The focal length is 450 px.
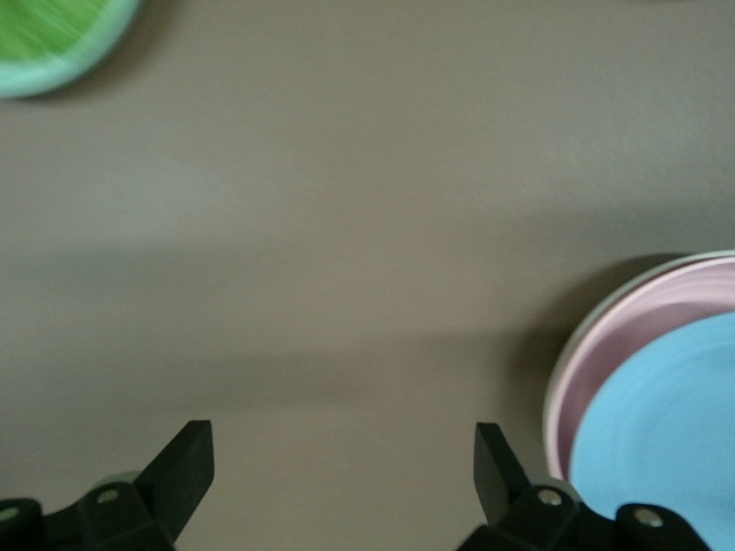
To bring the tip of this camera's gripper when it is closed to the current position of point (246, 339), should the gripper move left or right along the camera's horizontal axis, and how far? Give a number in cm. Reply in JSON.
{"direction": "left", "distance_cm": 7.2}

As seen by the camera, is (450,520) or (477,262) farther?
(450,520)

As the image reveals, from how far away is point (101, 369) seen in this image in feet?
0.986

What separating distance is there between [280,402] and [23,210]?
20.9 cm

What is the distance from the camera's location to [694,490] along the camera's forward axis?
0.274m

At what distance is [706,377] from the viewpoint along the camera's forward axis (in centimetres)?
26.3

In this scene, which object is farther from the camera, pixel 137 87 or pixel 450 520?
pixel 450 520

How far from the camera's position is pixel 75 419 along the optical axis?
307 mm

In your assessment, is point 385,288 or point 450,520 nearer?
point 385,288

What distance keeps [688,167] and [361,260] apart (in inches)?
7.98

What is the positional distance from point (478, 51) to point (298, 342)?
0.685 feet

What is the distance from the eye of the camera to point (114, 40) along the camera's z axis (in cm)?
25.2

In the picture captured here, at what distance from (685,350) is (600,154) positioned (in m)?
0.127

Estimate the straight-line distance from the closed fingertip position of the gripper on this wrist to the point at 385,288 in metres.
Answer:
0.132

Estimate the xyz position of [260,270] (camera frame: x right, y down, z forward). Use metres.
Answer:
(-0.071, -0.006, 0.285)

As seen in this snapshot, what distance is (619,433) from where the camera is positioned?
27.1 centimetres

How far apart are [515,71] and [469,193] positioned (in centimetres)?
7.4

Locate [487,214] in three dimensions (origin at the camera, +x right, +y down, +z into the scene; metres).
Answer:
(0.071, -0.041, 0.272)

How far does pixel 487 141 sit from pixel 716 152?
133 millimetres

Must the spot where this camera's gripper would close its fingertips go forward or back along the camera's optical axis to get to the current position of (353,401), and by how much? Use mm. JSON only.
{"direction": "forward", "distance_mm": 131}

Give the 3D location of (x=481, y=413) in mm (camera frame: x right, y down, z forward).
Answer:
(73, 88, 292)

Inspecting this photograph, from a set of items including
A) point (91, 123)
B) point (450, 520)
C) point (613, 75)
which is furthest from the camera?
point (450, 520)

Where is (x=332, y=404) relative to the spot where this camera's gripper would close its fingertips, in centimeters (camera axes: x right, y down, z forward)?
(-1.5, 2.0, 13.2)

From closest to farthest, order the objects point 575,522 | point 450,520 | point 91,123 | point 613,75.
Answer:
point 575,522 < point 613,75 < point 91,123 < point 450,520

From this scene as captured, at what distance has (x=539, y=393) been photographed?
0.287 metres

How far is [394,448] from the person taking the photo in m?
0.299

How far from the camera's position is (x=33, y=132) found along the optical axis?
0.914 ft
